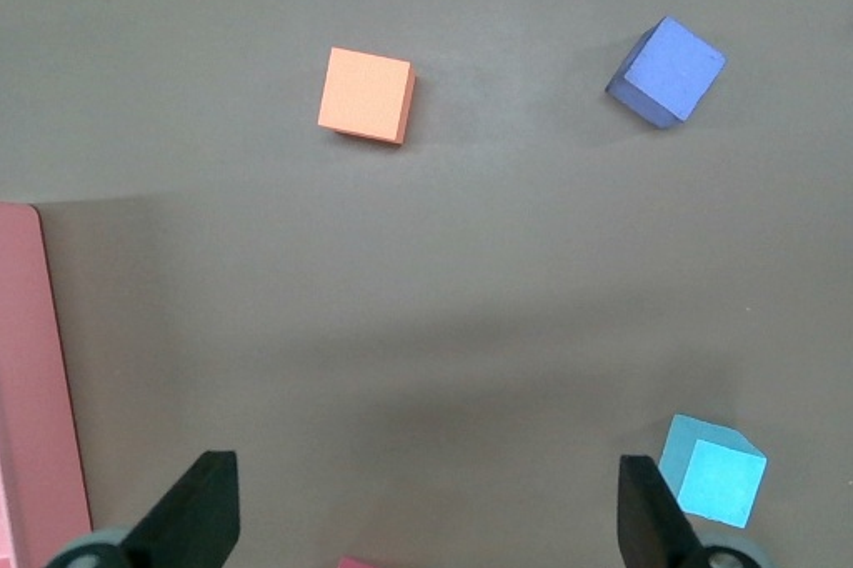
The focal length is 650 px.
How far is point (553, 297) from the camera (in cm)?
55.6
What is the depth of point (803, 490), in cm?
57.4
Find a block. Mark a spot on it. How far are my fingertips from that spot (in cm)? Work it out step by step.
Where the fingertips would meet: at (431, 469), depth ≈ 16.4 cm
Block: at (672, 67), depth ≈ 48.6 cm
Forward = object depth - fingertip depth = 48.6 - 16.4 = 32.2 cm
Right of the fingertips ≈ 16.2 cm
Down from the fingertips ≈ -18.1 cm
Straight-line distance = sqrt(forward^2 + right^2 + down^2) = sqrt(32.2^2 + 16.2^2 + (-18.1)^2) = 40.3 cm
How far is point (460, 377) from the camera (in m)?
0.56
